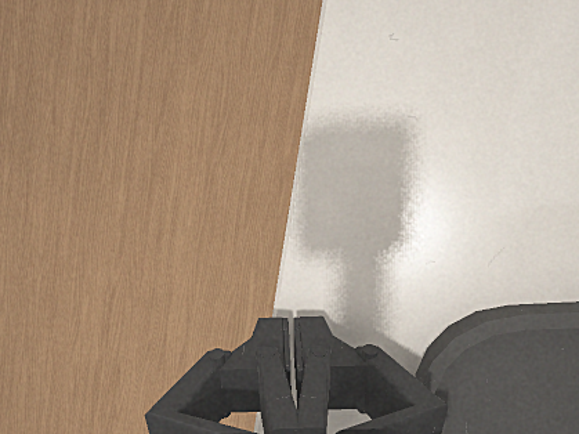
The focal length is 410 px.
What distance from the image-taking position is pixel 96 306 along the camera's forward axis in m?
1.232

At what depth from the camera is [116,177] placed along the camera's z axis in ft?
3.979

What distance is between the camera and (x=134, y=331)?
1.204 m

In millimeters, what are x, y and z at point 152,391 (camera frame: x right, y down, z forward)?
(-418, 533, 1193)

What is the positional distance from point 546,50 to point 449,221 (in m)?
0.060

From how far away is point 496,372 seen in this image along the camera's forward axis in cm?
13.2

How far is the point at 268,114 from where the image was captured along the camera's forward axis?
111.4cm

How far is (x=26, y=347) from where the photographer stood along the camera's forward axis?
1.288 meters

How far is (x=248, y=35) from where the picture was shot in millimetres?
1126

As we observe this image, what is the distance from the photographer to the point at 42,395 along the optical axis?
127.7 cm

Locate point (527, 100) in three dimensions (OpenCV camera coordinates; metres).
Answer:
(0.075, -0.037, 0.134)

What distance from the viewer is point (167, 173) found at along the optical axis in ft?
3.864

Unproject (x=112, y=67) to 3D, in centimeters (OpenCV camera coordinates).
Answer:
(-51.8, -43.4, 121.3)
